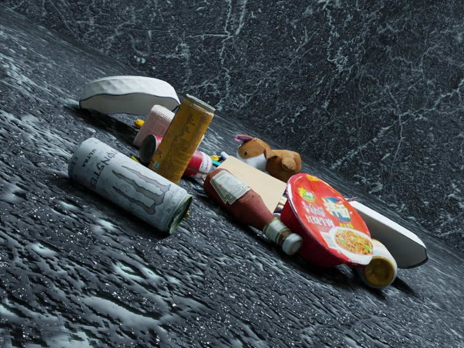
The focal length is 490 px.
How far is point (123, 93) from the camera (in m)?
1.010
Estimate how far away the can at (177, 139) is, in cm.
81.9
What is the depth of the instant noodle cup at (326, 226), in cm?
84.7
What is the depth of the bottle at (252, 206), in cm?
81.6
